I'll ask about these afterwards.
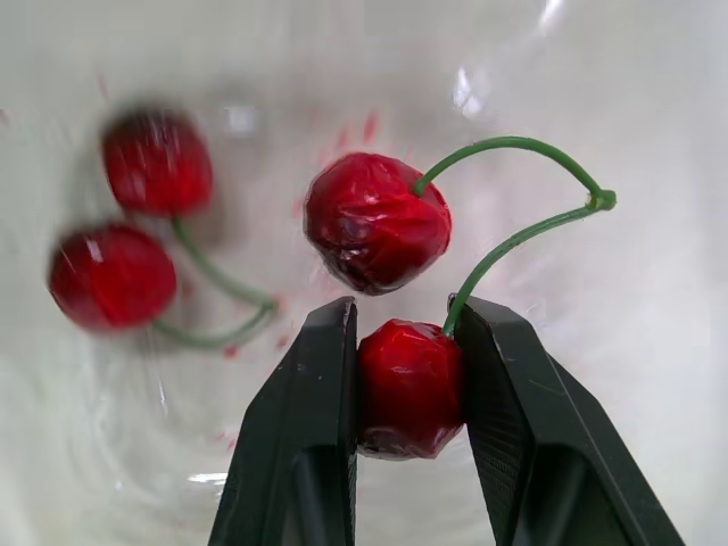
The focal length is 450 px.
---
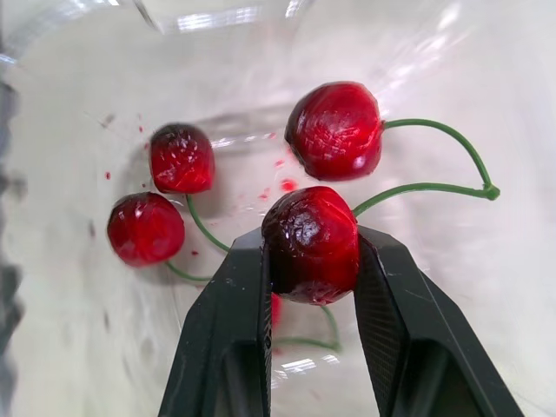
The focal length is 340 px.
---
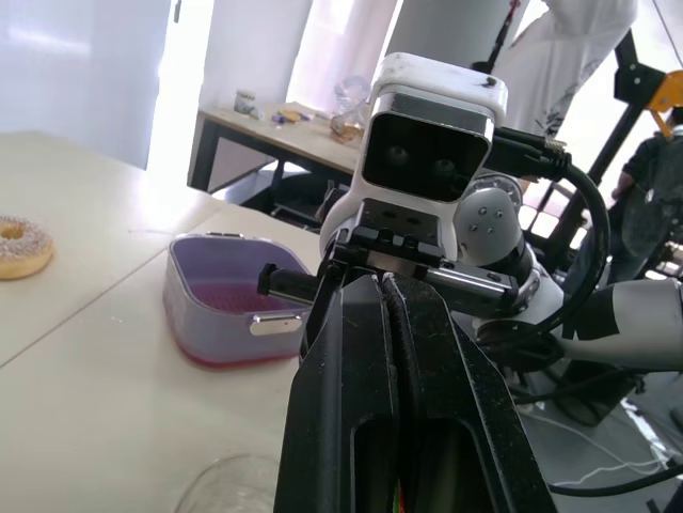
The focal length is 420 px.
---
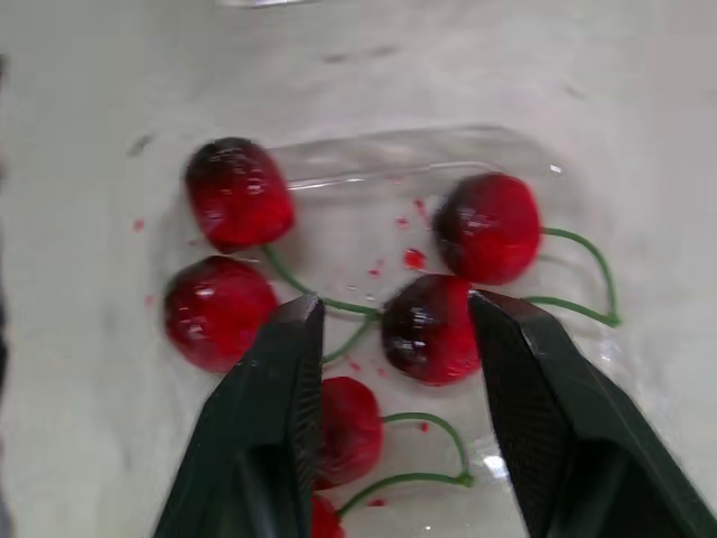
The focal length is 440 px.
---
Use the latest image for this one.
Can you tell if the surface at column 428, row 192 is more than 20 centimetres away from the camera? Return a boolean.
false
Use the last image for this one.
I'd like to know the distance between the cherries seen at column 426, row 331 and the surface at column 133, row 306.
Just about 9.0 centimetres.
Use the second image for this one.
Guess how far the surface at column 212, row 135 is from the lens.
Close to 16.3 centimetres.
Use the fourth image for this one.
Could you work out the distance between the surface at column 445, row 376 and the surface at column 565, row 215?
Close to 6.3 centimetres.
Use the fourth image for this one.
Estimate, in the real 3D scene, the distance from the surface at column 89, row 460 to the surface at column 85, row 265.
My estimate is 6.1 centimetres.
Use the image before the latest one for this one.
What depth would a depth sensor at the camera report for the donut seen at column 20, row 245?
The depth is 42.0 centimetres.
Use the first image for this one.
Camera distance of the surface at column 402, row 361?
Somewhere near 7.9 centimetres.
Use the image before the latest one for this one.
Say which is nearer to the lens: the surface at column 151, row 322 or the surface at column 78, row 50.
The nearer one is the surface at column 151, row 322.
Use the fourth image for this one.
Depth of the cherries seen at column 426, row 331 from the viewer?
About 11.8 centimetres from the camera.
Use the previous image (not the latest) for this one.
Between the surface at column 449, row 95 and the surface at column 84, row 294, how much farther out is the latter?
Looks like 29.7 centimetres.
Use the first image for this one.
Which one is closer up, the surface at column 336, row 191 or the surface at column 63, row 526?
The surface at column 336, row 191 sits closer.
